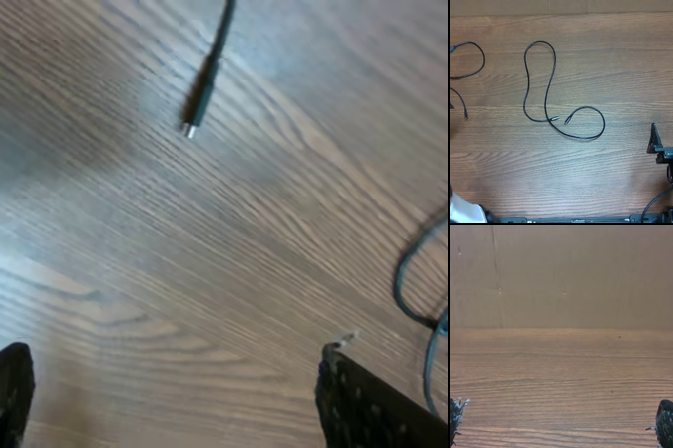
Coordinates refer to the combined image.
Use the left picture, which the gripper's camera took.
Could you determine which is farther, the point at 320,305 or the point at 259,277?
the point at 320,305

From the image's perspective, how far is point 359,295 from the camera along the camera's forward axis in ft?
1.050

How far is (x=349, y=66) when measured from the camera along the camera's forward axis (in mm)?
235

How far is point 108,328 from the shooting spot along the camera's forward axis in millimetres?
265

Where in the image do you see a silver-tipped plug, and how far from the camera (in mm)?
(199,107), 216 mm

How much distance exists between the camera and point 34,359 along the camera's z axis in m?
0.259

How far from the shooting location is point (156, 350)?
0.286m

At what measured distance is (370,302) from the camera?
328 mm

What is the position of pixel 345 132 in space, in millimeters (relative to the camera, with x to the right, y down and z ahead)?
(72, -55, 253)

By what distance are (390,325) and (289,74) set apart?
0.228 m

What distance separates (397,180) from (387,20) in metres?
0.100

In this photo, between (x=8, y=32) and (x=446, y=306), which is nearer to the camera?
(x=8, y=32)

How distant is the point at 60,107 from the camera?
19.7 cm

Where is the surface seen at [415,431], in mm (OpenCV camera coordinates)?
(28, 31, 63)

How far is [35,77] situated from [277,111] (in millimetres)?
130

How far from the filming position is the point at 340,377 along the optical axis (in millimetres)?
87

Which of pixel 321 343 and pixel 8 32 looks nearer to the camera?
pixel 8 32

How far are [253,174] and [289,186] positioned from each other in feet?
0.085
